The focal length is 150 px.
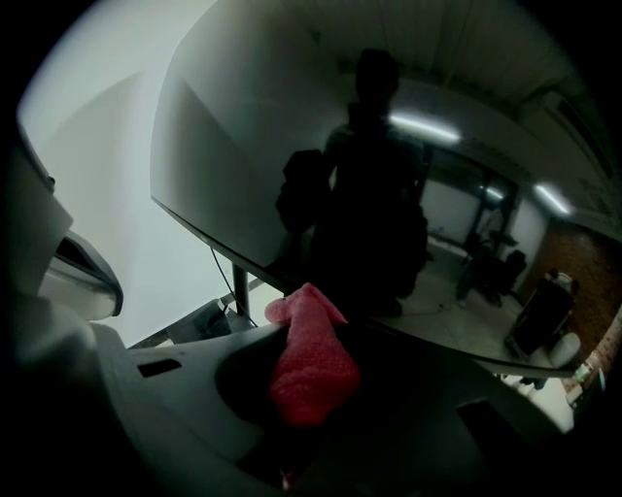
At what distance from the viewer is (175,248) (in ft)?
2.344

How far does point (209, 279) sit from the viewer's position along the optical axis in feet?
3.267

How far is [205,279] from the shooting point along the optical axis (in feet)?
3.158

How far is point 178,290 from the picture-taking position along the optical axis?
2.543 feet

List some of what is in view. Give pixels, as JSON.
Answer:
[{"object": "red cloth", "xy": [310, 364]}]

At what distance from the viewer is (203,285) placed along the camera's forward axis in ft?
3.135

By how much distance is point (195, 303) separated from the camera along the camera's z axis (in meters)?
0.914

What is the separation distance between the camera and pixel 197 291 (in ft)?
3.011

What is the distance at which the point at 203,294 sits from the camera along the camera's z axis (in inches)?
38.08
